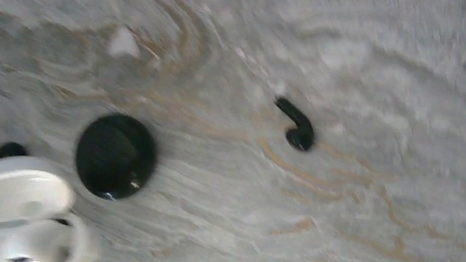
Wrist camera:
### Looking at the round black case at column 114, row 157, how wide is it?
I'd estimate 1.8 inches.

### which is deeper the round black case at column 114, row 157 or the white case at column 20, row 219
The round black case lies farther out.

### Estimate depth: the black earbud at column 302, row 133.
The depth is 7.0 inches.

